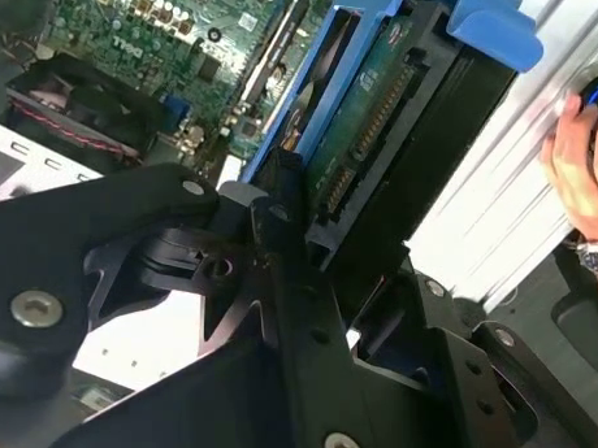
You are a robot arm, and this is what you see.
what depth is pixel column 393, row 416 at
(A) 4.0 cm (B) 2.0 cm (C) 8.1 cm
(C) 8.1 cm
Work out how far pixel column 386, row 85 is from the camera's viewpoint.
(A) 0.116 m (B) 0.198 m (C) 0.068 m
(A) 0.116 m
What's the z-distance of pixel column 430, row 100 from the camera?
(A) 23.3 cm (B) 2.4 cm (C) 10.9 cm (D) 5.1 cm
(C) 10.9 cm
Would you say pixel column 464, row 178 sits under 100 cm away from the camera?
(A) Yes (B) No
(A) Yes
